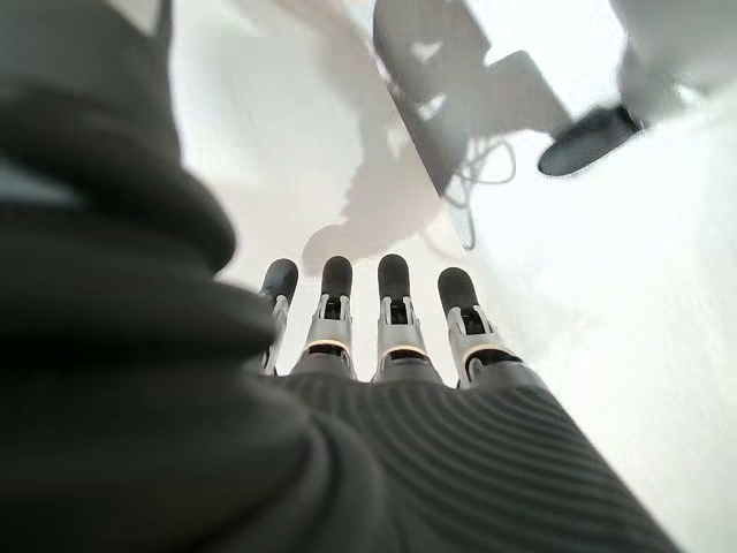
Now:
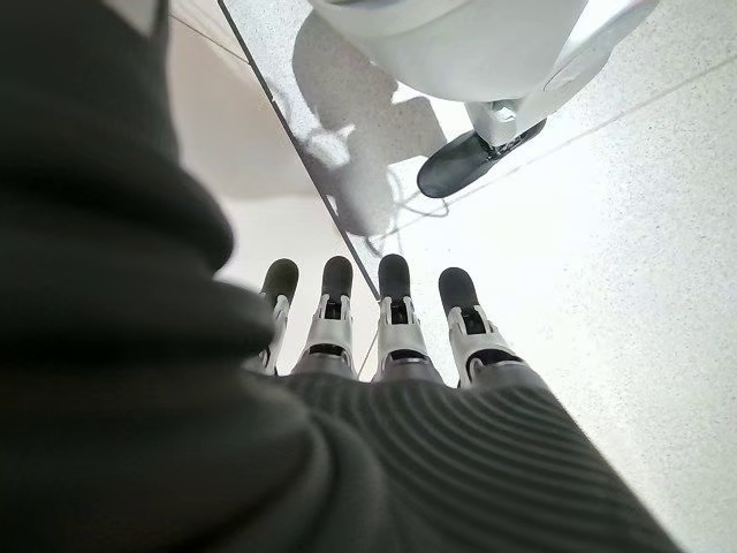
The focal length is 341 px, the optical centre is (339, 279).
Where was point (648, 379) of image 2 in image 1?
out of view
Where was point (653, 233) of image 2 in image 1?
out of view
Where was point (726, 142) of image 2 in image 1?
out of view
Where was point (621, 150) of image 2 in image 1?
out of view
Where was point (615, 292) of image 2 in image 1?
out of view
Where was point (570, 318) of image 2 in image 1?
[702, 306]
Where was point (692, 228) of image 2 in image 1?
out of view
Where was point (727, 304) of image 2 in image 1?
out of view
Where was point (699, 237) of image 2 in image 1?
out of view
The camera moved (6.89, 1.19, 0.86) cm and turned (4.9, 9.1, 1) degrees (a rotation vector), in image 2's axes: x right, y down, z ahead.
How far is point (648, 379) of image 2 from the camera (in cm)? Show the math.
In image 1: out of view, so can't triangulate
Estimated depth ~ 49.3 cm
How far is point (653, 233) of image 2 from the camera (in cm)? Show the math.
In image 1: out of view, so can't triangulate
Estimated depth ~ 45.5 cm
